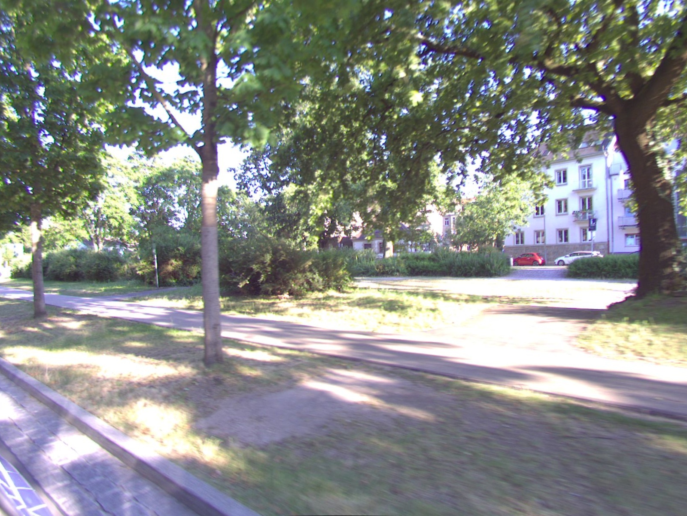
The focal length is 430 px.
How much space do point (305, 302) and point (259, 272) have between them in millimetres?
1821

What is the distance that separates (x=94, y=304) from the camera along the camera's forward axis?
588 inches

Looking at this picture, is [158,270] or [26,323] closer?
[26,323]

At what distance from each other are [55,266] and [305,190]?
26456mm

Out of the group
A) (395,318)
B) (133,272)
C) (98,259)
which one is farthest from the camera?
(98,259)

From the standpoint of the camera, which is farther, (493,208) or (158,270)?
(493,208)

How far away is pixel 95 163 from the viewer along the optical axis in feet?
31.2

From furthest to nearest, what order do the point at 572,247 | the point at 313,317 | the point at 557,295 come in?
1. the point at 572,247
2. the point at 557,295
3. the point at 313,317

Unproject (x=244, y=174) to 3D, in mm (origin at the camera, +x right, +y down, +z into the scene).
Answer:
(-13341, -10982, 57972)

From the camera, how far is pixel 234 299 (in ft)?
44.5

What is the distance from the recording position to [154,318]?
10.6m

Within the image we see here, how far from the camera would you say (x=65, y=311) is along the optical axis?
12.9 meters

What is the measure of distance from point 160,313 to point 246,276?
263 cm

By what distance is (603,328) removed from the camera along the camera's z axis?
21.7 feet

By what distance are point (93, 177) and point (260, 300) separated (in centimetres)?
556

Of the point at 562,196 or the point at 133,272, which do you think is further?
the point at 562,196

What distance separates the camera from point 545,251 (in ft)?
158

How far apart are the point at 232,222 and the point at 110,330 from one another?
6674cm

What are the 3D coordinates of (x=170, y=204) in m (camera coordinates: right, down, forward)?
(-30.87, -9.27, 76.29)

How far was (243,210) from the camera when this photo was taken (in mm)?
72061

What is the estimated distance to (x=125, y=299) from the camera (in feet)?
56.6

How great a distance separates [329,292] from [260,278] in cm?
215

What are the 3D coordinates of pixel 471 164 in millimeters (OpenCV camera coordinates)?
(4184, -2947, 13957)
